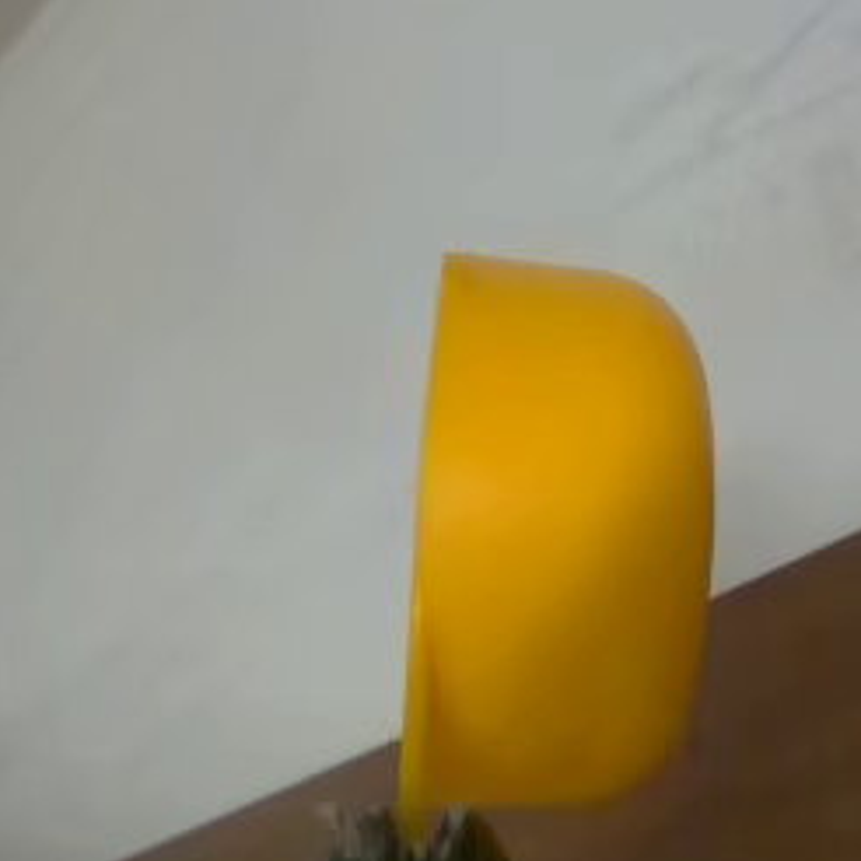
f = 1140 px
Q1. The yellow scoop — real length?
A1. Approx. 50 mm

